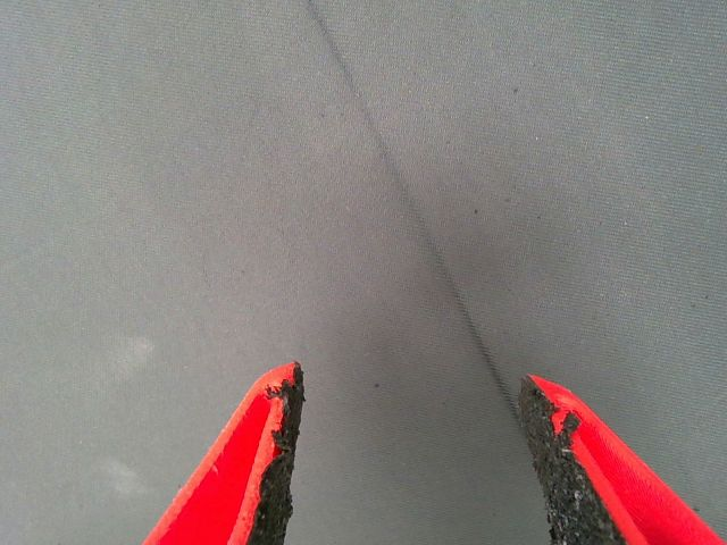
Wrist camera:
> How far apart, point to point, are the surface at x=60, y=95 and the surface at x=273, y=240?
10.0 cm.
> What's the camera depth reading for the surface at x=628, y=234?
15.7 cm.
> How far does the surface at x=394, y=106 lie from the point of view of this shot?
15.7 cm.
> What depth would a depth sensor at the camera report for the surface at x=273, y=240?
17.0 cm.
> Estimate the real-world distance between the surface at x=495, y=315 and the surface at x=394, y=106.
8.5 cm.
